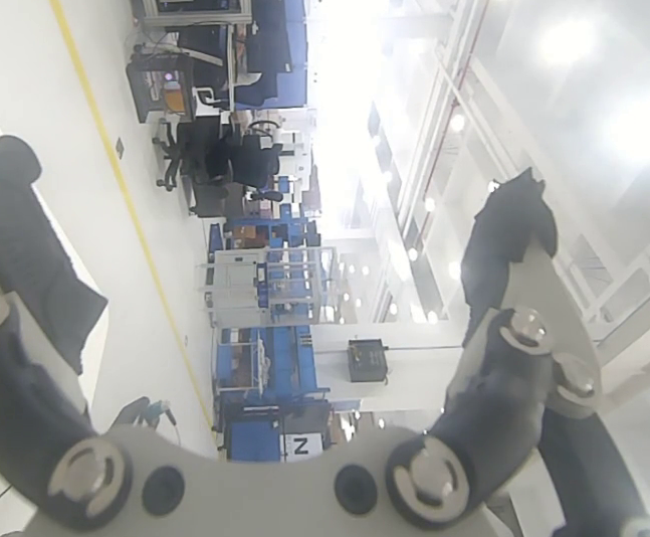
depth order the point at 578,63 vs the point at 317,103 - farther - the point at 317,103
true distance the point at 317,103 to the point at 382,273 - 294 cm
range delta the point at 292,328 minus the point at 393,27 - 93 cm
